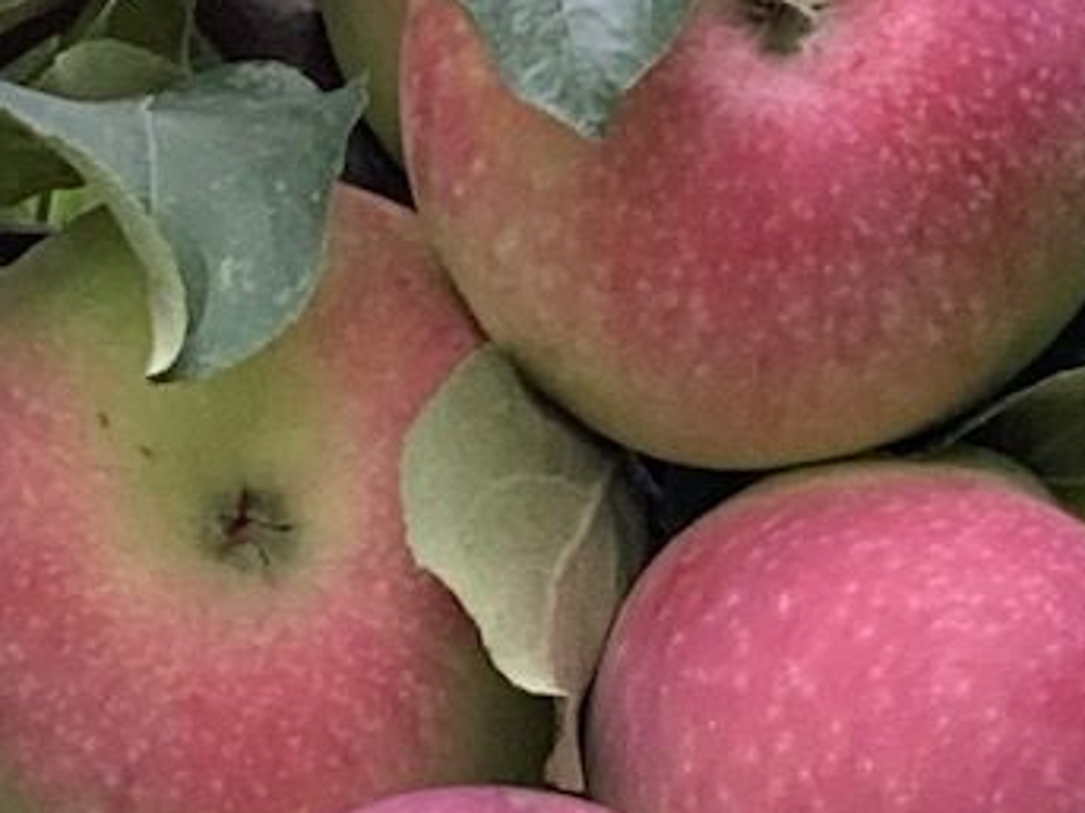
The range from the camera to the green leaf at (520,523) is 19 inches.
